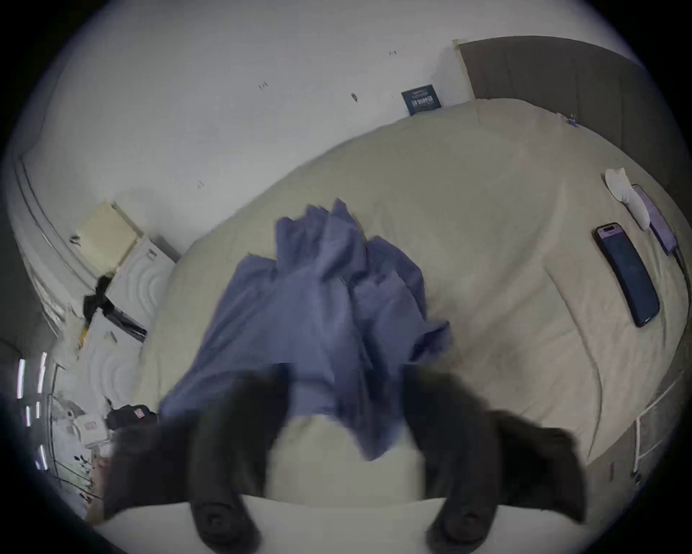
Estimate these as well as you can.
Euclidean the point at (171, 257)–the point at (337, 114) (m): 1.580
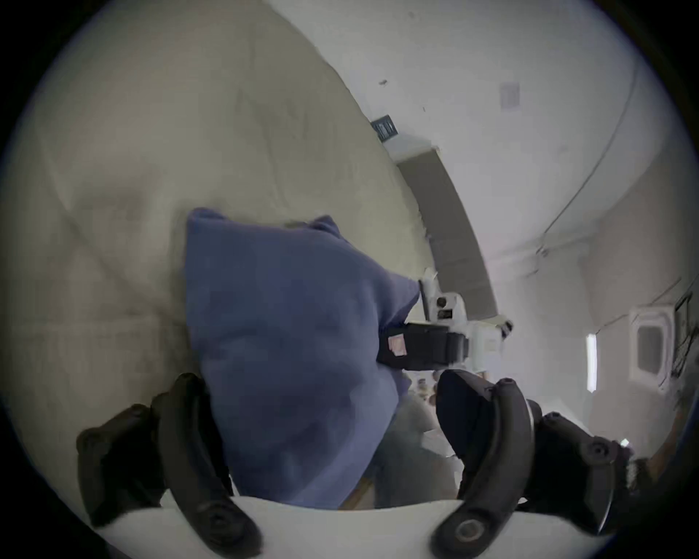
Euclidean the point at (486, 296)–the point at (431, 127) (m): 1.098
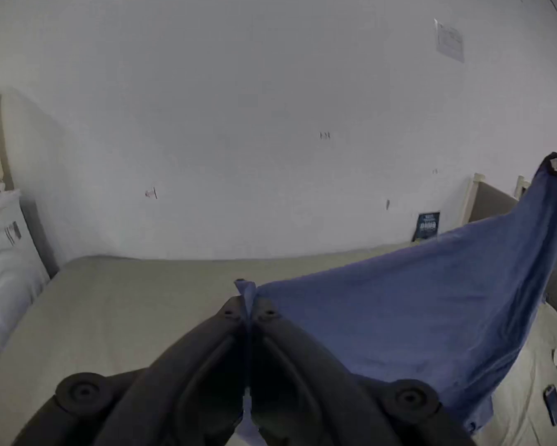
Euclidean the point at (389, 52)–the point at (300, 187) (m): 0.653
